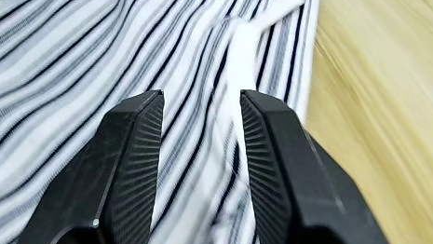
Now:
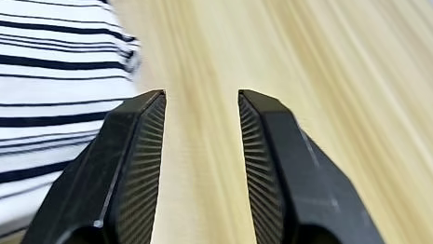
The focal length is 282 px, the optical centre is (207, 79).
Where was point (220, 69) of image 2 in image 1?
[359, 45]
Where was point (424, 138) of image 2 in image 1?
out of view
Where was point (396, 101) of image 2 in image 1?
out of view
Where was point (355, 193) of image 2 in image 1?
on the gripper
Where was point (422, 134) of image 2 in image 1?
out of view
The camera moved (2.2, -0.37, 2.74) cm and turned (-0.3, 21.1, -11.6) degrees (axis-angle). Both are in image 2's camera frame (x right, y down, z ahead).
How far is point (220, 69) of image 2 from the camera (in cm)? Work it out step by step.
Same point in image 1: (359, 45)
Lens distortion: small
With the camera's turn undone = (359, 45) rotated by (0.3, -21.1, 11.6) degrees = (247, 65)
Disparity in x = 247 - 220 = 27 px
Pixels from centre = 247 - 207 = 40 px
Depth = (focal length · move right - pixels from centre · move ahead) / disparity = (282 · 2.2 - 40 · 2.74) / 27 = (620.4 - 109.6) / 27 = 510.8 / 27 = 18.9 cm
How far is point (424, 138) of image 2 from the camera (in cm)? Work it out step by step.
Same point in image 1: out of view, so can't triangulate
Depth by eye ≈ 29.9 cm
